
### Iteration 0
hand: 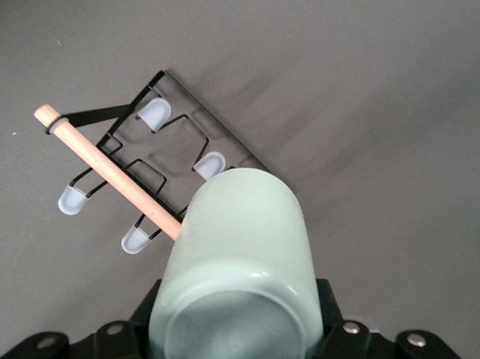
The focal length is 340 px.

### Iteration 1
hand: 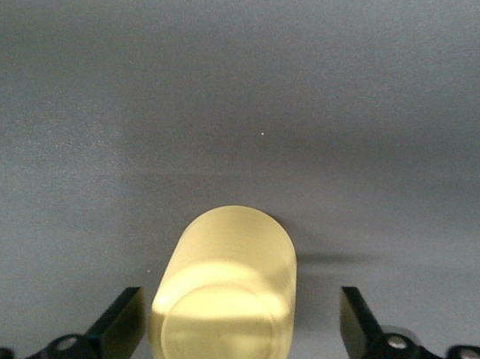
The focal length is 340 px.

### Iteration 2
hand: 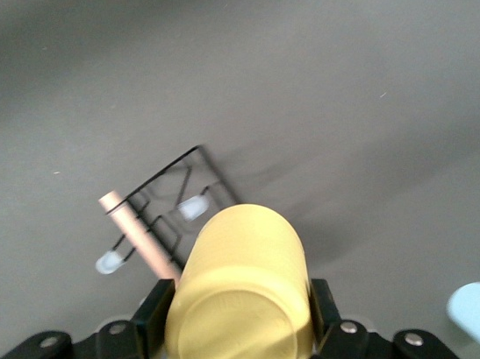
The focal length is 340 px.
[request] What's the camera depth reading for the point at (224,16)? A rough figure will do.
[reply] That's 442 mm.
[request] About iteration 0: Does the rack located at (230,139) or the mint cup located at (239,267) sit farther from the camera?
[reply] The rack is further away.
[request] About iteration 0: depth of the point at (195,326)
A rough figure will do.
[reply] Estimated at 107 mm.
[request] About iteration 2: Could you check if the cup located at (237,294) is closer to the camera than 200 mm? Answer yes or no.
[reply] Yes.
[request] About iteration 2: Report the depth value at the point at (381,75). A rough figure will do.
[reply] That's 451 mm.
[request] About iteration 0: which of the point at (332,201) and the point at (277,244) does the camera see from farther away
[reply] The point at (332,201).
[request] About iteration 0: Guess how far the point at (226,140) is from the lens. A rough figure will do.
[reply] 433 mm, roughly.
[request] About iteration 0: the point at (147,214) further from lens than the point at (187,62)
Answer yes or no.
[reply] No.
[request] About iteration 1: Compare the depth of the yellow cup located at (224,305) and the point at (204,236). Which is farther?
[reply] That's the point at (204,236).
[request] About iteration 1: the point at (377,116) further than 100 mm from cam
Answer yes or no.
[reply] Yes.
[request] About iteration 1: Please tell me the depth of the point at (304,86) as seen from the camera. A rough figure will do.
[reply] Roughly 202 mm.
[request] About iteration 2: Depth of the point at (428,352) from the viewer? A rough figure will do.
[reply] About 95 mm.
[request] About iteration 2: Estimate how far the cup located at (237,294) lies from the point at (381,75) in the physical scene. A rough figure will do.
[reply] Straight line: 420 mm.
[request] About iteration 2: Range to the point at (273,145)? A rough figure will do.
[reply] Close to 475 mm.
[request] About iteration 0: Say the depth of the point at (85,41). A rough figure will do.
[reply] It's about 406 mm away.
